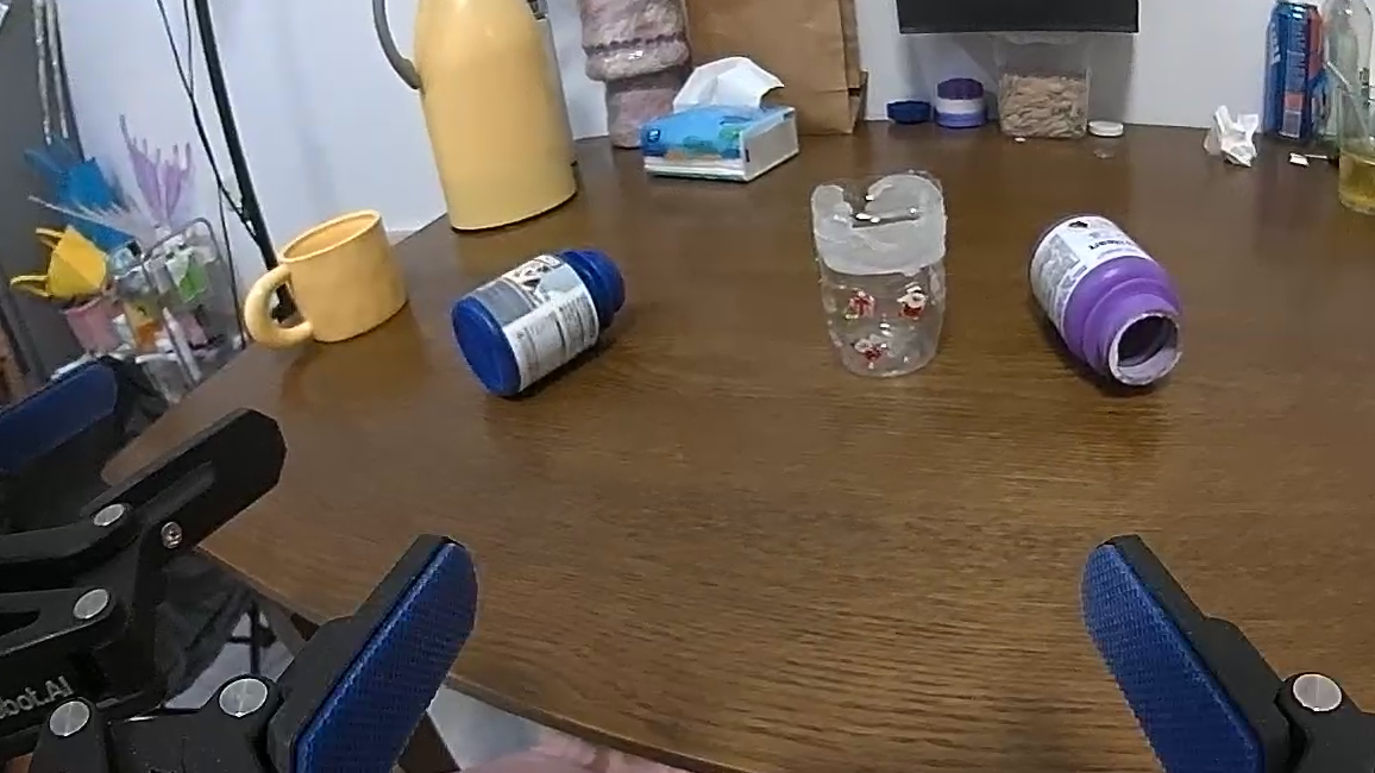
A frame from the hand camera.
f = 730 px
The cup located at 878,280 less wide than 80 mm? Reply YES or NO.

YES

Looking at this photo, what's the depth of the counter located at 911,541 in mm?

roughly 278 mm

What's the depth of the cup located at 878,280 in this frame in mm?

roughly 349 mm

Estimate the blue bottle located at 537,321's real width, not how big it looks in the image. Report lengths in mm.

roughly 68 mm

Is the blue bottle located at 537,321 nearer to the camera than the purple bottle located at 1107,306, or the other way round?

the purple bottle

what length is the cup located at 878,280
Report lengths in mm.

roughly 108 mm

